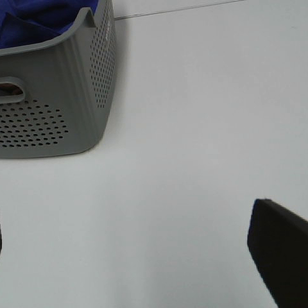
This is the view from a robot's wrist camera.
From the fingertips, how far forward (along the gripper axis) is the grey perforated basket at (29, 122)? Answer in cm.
About 27.9 centimetres, forward only.
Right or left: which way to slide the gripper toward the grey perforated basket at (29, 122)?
Hmm, left.
